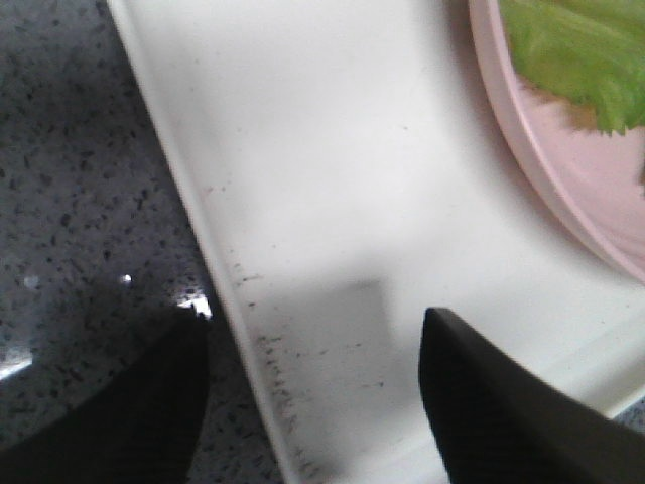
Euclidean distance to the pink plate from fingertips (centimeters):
11.2
